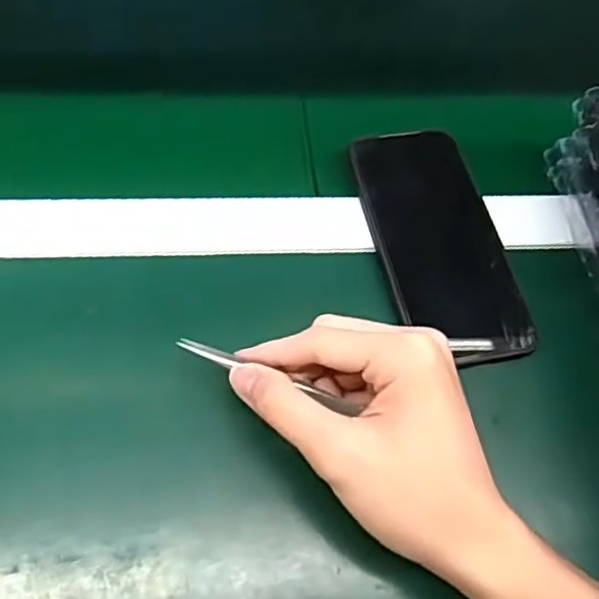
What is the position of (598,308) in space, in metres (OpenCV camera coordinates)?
(0.178, 0.002, 0.408)

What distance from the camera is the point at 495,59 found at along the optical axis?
1124 mm

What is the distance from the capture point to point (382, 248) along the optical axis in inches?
15.97

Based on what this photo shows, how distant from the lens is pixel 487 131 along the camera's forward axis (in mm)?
1204

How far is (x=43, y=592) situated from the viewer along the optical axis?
0.309m

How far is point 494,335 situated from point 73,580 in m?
0.251

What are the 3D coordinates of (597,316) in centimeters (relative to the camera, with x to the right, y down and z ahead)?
(17.7, 0.7, 40.7)

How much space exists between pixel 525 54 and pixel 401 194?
0.832 meters

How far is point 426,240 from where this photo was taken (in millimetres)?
397

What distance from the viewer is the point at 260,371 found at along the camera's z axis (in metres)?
0.319

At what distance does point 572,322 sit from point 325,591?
21.8 cm

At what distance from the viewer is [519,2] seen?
1030mm

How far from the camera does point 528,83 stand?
1.113 m

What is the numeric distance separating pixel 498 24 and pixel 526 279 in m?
0.809

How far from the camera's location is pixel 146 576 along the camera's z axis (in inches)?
12.58

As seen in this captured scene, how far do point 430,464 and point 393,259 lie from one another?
0.466 ft

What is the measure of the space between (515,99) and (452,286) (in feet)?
2.894

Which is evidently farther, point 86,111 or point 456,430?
point 86,111

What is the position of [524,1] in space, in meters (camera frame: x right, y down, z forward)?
(0.363, -0.486, 1.021)
